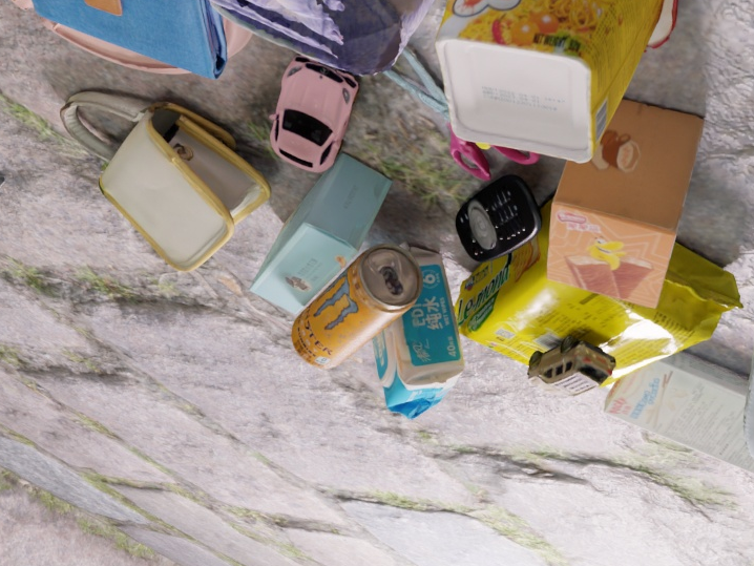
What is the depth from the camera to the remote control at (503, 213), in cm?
73.3
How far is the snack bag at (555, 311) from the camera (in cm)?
79.0
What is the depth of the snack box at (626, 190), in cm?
62.7
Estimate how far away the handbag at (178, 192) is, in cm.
82.9
